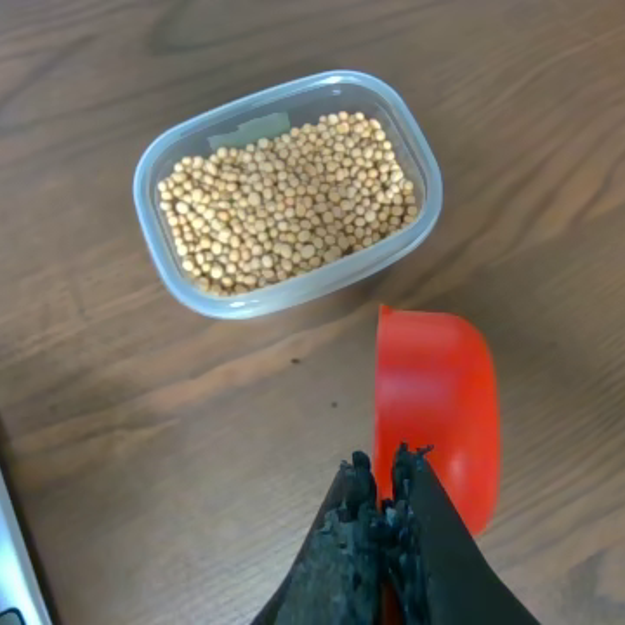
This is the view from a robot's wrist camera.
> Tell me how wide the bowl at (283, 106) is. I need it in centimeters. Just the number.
15.8
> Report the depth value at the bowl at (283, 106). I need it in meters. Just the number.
0.325
